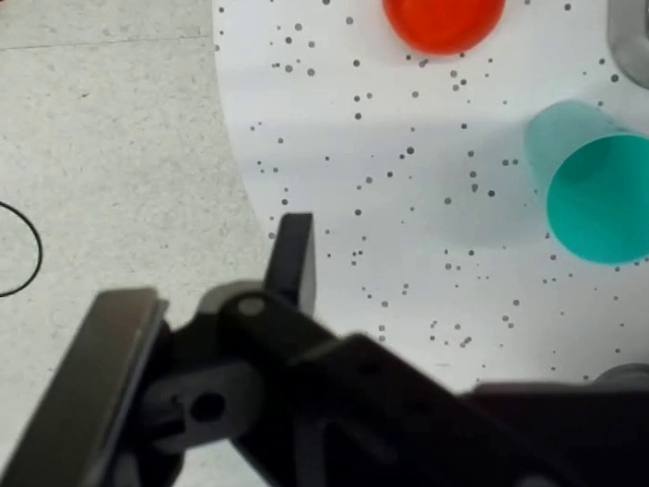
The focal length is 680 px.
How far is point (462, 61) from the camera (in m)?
0.280
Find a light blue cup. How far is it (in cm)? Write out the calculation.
Position in the image: (613, 183)
Opposite edges: (565, 246), (628, 130)
Apparent span = sqrt((628 - 565)^2 + (246 - 130)^2) = 132 px
Physical span ≈ 4.4 cm
Distance = focal length * physical span / apparent span = 680 * 4.4 / 132 = 22.7 cm
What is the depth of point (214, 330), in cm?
11.4
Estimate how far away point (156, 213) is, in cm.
90.4
